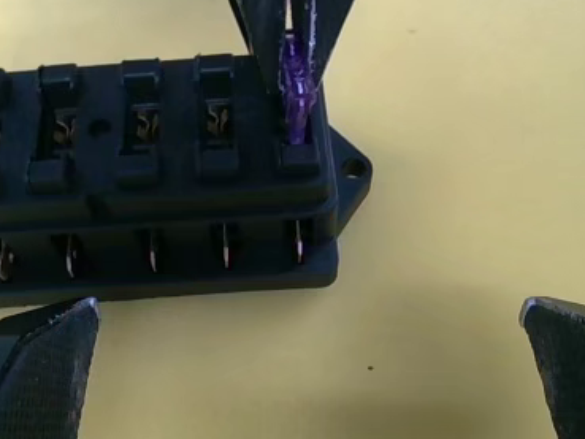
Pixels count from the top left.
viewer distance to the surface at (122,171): 11 centimetres
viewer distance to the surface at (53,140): 12 centimetres
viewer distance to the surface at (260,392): 12 centimetres
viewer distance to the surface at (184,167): 11 centimetres
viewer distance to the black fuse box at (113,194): 11 centimetres
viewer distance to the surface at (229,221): 12 centimetres
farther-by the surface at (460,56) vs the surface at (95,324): 6 centimetres
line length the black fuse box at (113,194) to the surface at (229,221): 2 centimetres
